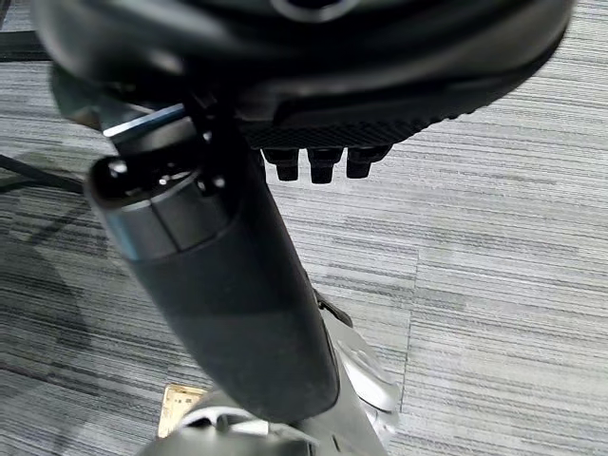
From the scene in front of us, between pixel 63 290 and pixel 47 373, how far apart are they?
194 millimetres

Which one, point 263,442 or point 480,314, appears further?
point 480,314

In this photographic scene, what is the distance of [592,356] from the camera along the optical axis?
0.53 m

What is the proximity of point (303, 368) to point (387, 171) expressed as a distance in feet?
2.04

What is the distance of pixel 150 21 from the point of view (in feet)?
0.14

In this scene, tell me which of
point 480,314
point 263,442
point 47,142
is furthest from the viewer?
point 47,142

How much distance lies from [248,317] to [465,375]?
2.097 feet

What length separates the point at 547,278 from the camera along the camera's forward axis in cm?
56.7

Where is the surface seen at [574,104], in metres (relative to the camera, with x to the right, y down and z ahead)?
(0.590, -0.287, 0.616)

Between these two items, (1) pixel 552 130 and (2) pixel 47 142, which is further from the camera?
(2) pixel 47 142

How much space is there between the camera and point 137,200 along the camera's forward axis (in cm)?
5.1

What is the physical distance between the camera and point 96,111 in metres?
0.05

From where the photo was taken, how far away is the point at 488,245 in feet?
1.95

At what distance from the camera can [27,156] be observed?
787mm

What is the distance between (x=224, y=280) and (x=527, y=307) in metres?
0.69

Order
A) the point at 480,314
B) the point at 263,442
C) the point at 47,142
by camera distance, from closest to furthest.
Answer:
the point at 263,442 → the point at 480,314 → the point at 47,142

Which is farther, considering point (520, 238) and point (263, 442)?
point (520, 238)

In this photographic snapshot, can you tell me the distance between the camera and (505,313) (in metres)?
0.57

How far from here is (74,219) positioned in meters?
0.73

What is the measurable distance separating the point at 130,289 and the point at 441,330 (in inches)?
27.25

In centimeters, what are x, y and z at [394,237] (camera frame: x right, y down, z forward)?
(19.8, 0.2, 62.0)

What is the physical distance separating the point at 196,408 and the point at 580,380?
717 mm

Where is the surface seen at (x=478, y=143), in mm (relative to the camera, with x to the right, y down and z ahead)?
(385, -205, 631)
